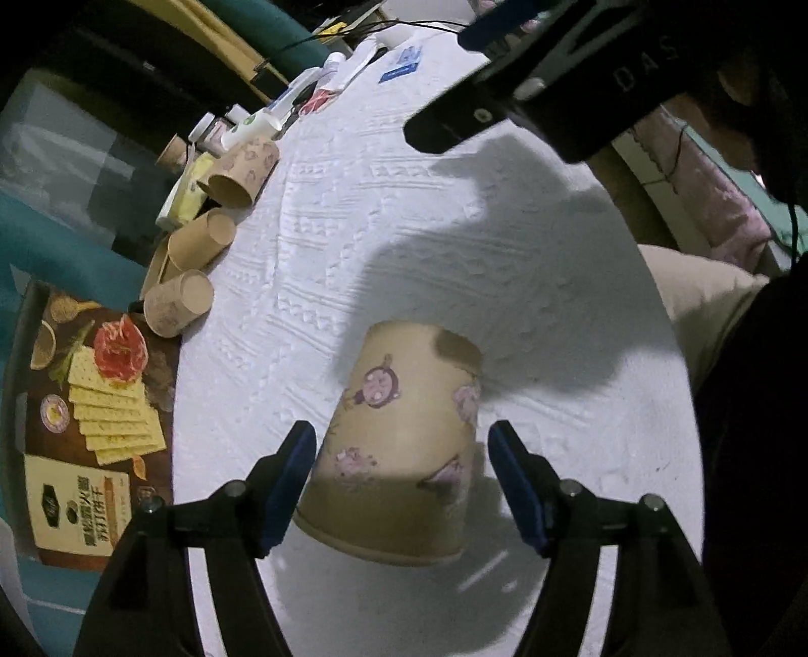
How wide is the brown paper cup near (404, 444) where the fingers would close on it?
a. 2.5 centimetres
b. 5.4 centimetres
b
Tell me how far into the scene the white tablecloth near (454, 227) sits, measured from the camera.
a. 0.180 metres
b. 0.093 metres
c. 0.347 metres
a
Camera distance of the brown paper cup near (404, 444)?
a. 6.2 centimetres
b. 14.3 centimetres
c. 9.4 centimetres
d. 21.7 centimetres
c
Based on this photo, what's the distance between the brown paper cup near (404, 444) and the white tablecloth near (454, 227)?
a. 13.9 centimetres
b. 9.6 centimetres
a
